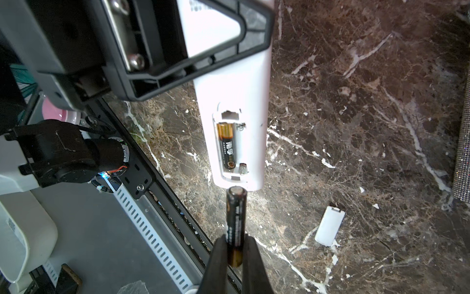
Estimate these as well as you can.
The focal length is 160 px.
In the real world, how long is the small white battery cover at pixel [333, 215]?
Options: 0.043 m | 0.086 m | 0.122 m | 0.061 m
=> 0.061 m
